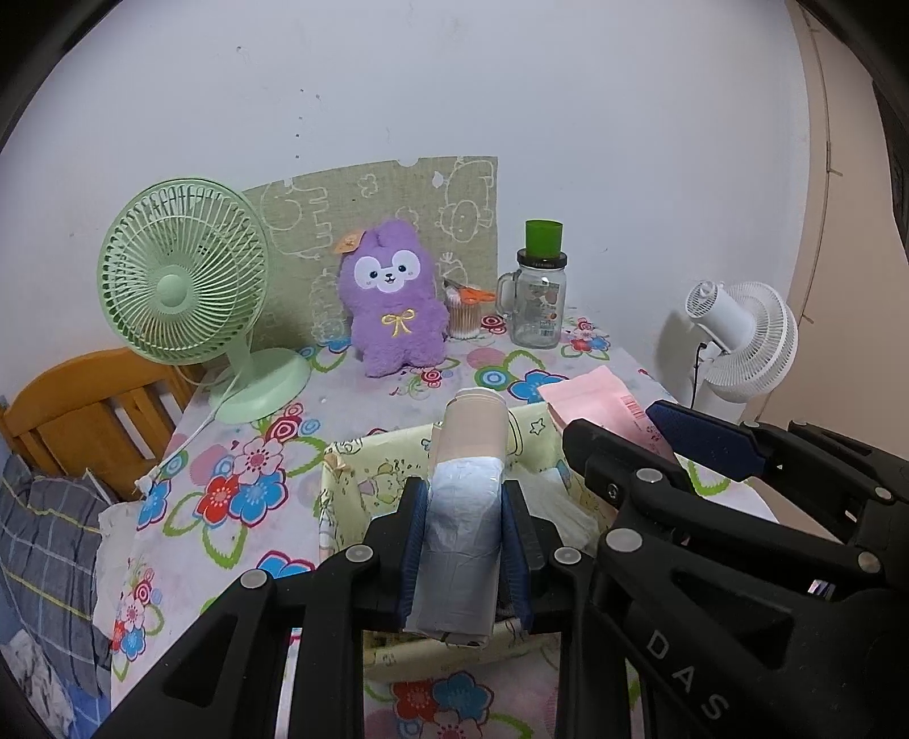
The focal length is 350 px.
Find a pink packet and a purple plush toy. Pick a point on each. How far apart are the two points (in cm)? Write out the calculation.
Pink packet: at (595, 396), depth: about 13.9 cm
Purple plush toy: at (386, 286), depth: about 44.2 cm
Difference in the image plane: about 21.2 cm
Depth difference = 44.2 - 13.9 = 30.3 cm
Distance = sqrt(difference in the image plane^2 + depth difference^2) = sqrt(21.2^2 + 30.3^2) = 37.0 cm
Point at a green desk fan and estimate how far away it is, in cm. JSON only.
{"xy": [184, 255], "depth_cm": 24.1}
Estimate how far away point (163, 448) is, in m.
0.55
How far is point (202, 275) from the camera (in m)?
0.26
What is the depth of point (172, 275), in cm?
24.0
